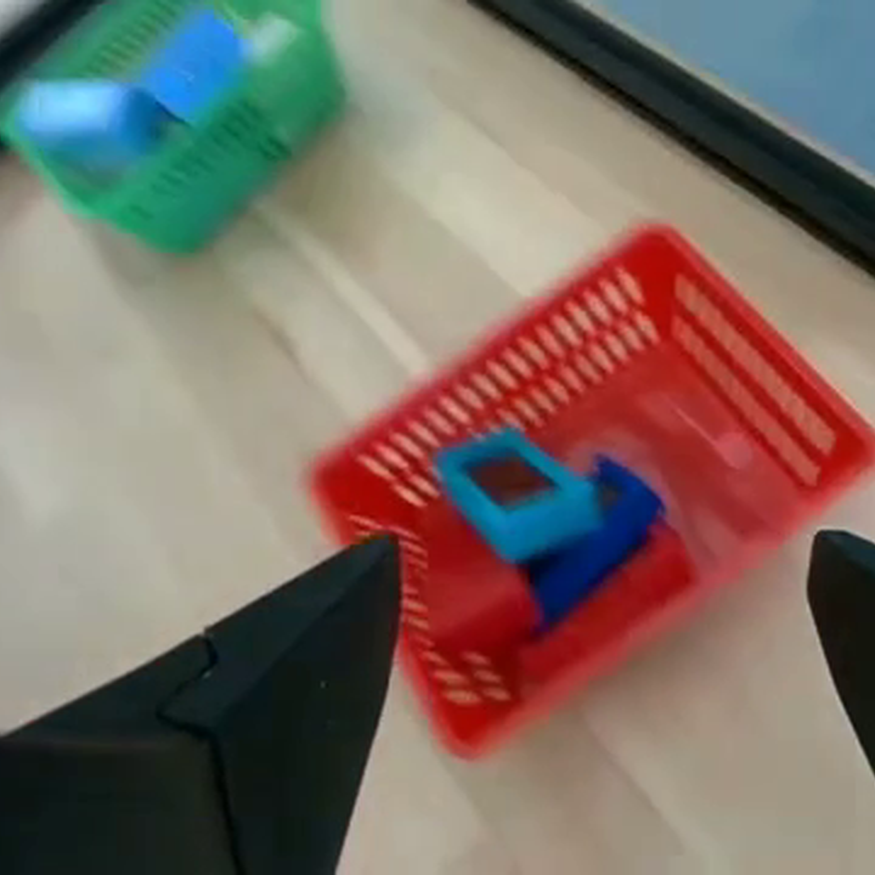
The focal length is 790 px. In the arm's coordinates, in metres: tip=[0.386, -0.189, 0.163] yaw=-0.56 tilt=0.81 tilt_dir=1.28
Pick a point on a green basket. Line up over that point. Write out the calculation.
Green basket: at (173, 198)
Going straight down, the gripper lands at: (713, 692)
Offset right in the picture ~ -0.230 m
Offset up in the picture ~ 0.225 m
Picture right, in the arm's axes = (cos(yaw), sin(yaw)) = (cos(-0.56), sin(-0.56)) = (0.847, -0.531)
Picture up, in the arm's axes = (-sin(yaw), cos(yaw)) = (0.531, 0.847)
Move = offset right * picture right + offset up * picture up = -0.230 * (0.847, -0.531) + 0.225 * (0.531, 0.847) = (-0.075, 0.313) m
New position = tip + move = (0.386, -0.189) + (-0.075, 0.313) = (0.311, 0.124) m
Length of the move = sqrt((-0.075)**2 + 0.313**2) = 0.322 m
Lined up before moving (within 0.02 m)? 0.322 >= 0.02, so no
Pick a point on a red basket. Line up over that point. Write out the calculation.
Red basket: at (638, 368)
Going straight down, the gripper lands at: (713, 692)
Offset right in the picture ~ -0.018 m
Offset up in the picture ~ 0.121 m
Picture right, in the arm's axes = (cos(yaw), sin(yaw)) = (cos(-0.56), sin(-0.56)) = (0.847, -0.531)
Picture up, in the arm's axes = (-sin(yaw), cos(yaw)) = (0.531, 0.847)
Move = offset right * picture right + offset up * picture up = -0.018 * (0.847, -0.531) + 0.121 * (0.531, 0.847) = (0.049, 0.112) m
New position = tip + move = (0.386, -0.189) + (0.049, 0.112) = (0.435, -0.077) m
Length of the move = sqrt(0.049**2 + 0.112**2) = 0.122 m
Lined up before moving (within 0.02 m)? 0.122 >= 0.02, so no
